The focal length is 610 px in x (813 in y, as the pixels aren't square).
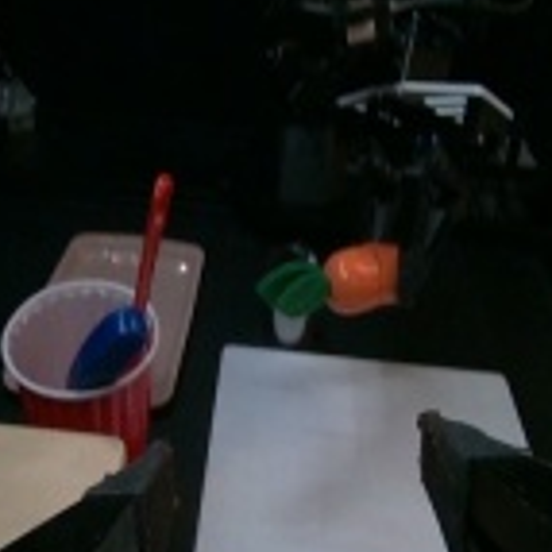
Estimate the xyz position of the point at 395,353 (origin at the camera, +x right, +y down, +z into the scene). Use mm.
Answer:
(119, 58, 596)

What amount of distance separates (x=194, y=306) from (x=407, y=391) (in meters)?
0.22

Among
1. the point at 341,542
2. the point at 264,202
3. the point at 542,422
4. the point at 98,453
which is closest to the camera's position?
the point at 98,453

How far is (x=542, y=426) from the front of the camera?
53.8cm

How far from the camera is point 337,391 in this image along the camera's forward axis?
549 mm

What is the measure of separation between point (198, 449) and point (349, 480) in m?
0.12

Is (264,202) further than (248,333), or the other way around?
(264,202)

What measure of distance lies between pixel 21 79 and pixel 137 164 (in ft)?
0.68

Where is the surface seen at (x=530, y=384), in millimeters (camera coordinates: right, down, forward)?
(248, 79, 578)

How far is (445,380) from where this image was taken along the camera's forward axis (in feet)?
1.87

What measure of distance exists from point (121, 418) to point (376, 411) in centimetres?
24.2

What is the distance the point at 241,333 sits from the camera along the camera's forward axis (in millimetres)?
600

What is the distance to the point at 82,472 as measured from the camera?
12.28 inches

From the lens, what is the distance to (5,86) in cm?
87.9

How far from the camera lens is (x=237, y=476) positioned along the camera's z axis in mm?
471

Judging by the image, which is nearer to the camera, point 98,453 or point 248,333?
point 98,453

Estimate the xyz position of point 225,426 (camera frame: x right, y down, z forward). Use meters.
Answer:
(-0.042, 0.096, 0.508)

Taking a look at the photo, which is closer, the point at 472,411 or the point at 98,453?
the point at 98,453

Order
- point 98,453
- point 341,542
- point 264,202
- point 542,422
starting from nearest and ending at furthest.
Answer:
1. point 98,453
2. point 341,542
3. point 542,422
4. point 264,202

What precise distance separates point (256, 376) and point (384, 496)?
0.15 m

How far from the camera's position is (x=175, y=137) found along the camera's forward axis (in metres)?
0.89

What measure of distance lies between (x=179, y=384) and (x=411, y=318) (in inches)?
9.88

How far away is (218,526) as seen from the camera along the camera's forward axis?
1.432 ft
